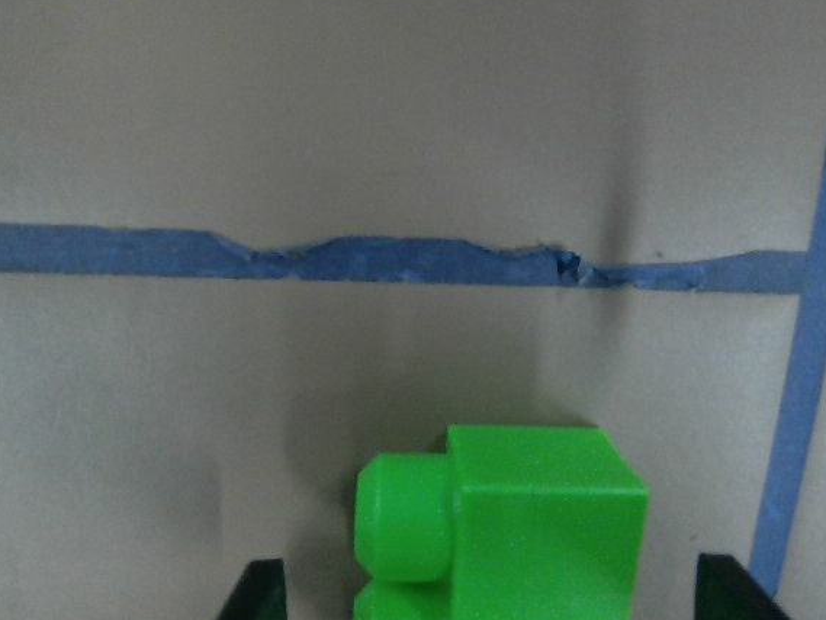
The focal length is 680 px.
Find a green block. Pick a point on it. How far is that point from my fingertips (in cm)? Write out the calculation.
Where the fingertips would meet: pixel (486, 572), depth ≈ 16.0 cm
Green block: pixel (497, 543), depth ≈ 13.0 cm
Ahead = object depth − fingertip depth = 13.0 − 16.0 = -3.0 cm
Right of the fingertips ≈ 0.0 cm
Down from the fingertips ≈ -1.6 cm
Straight-line distance = √(ahead² + right² + down²) = √((-3.0)² + 0.0² + (-1.6)²) = 3.4 cm
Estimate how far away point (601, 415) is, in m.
0.16
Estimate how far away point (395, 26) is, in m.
0.14
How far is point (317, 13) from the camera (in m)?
0.13
